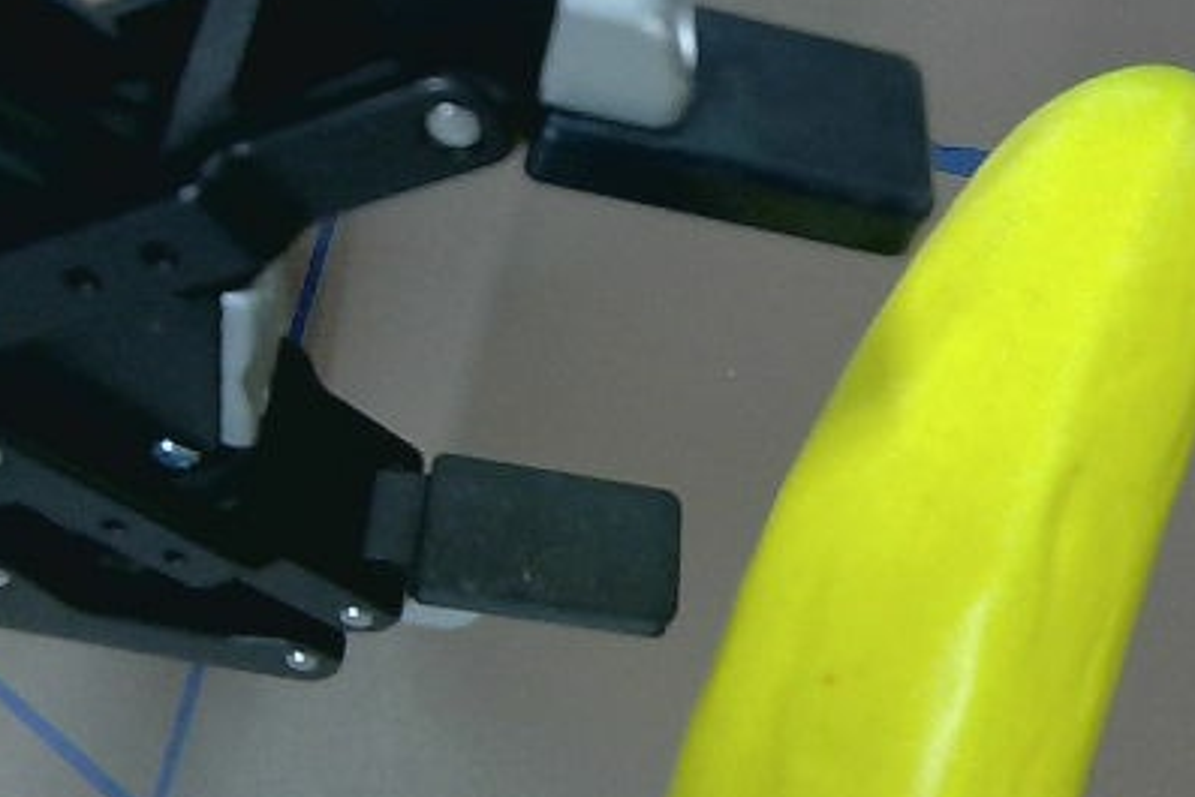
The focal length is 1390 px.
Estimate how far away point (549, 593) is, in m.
0.216
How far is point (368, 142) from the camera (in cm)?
13.9
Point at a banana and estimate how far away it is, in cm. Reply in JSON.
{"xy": [907, 699], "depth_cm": 11.7}
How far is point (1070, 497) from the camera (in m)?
0.125
